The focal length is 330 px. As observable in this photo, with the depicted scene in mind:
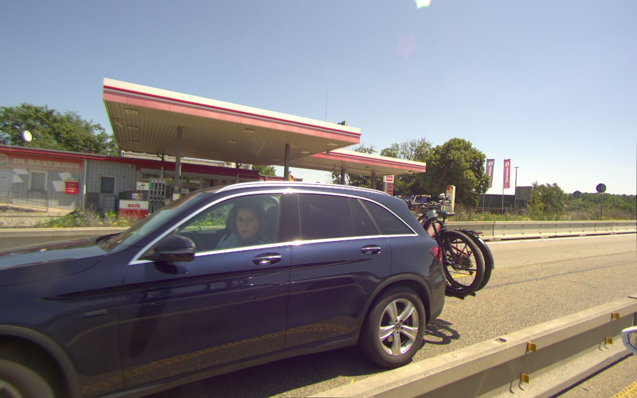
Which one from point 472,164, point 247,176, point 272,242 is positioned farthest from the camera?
point 472,164

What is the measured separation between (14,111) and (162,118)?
44.0 meters

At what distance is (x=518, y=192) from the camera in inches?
1987

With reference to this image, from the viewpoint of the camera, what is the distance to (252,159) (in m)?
28.5

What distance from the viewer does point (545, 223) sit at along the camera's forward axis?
16.4 meters

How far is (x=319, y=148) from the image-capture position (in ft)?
70.4

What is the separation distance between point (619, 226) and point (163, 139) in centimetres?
2990

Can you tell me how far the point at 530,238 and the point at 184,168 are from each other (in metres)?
24.5

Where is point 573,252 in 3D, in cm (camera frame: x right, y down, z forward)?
(815, 159, 1055)

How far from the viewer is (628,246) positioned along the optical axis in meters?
12.4

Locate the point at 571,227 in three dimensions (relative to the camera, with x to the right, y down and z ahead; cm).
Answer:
(1368, 135, 1781)

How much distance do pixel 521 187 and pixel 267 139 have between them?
4557 cm

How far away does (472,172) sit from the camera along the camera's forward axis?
153ft

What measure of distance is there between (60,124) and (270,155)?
36.2 m

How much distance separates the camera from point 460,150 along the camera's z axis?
151 ft

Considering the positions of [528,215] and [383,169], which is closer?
[528,215]

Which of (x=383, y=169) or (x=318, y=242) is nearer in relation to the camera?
(x=318, y=242)

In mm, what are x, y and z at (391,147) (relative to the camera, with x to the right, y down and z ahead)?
(14635, -10638, 67403)

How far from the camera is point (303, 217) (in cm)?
320

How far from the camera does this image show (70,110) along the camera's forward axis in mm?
47857

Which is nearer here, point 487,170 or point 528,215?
point 528,215

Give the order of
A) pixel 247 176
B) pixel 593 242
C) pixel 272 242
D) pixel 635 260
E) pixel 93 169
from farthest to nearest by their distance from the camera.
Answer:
1. pixel 247 176
2. pixel 93 169
3. pixel 593 242
4. pixel 635 260
5. pixel 272 242

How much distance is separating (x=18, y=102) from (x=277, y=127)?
4868 cm
